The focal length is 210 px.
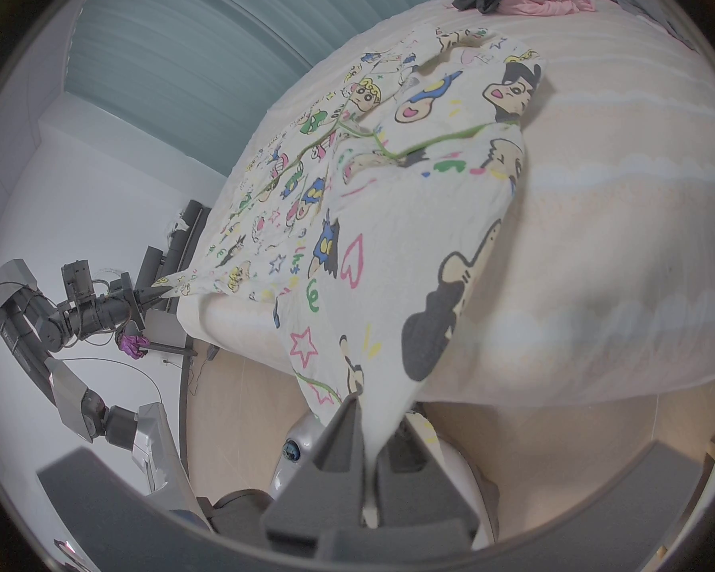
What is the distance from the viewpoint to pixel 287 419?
741 millimetres

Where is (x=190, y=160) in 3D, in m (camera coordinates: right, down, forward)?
(-1.831, -1.361, 1.669)

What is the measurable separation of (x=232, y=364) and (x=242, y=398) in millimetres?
282

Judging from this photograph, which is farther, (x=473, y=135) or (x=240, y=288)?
(x=240, y=288)

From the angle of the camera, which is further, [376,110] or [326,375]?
[376,110]

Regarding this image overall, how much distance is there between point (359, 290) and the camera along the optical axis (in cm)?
8.4

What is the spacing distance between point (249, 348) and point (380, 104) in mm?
348

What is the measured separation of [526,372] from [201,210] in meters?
2.633

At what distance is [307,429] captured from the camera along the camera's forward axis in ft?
1.123

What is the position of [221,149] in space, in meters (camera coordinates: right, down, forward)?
(-1.425, -1.411, 1.683)

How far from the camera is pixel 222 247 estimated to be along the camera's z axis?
356 millimetres

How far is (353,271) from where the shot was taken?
0.293 ft

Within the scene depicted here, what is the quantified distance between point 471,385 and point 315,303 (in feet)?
0.355

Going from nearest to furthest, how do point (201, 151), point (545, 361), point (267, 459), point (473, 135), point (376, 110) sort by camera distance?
point (545, 361), point (473, 135), point (376, 110), point (267, 459), point (201, 151)

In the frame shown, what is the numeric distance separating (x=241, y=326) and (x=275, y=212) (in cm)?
15.2

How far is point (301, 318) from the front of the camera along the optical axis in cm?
14.0

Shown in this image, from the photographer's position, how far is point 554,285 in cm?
6.6

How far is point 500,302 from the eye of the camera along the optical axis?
0.263ft

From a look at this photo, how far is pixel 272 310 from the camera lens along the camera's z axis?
191 millimetres

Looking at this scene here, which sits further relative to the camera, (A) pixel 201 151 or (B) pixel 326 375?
(A) pixel 201 151

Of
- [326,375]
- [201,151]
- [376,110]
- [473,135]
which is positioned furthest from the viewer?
[201,151]

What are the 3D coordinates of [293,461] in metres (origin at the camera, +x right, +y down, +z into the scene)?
(-0.130, 0.349, 0.327)

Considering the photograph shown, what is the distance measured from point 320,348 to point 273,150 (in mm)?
469
